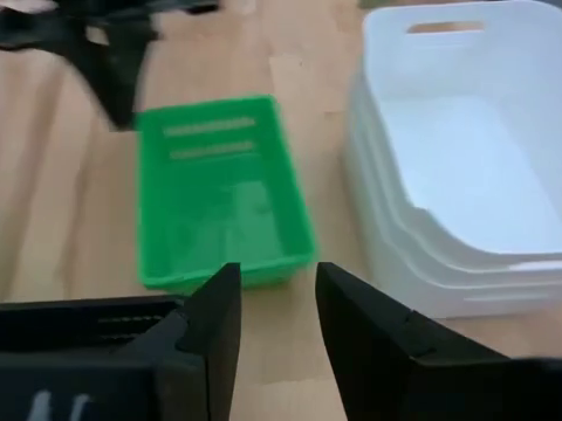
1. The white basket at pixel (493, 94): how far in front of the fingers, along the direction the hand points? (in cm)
20.9cm.
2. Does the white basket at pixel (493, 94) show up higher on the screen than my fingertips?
Yes.
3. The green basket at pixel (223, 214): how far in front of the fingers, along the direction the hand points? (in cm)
19.3cm.
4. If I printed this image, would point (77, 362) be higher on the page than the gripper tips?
No.
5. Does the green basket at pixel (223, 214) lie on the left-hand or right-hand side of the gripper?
Left.
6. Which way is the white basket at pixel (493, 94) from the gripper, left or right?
Right.
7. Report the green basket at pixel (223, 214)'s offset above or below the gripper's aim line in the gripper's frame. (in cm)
Down 5.5cm.
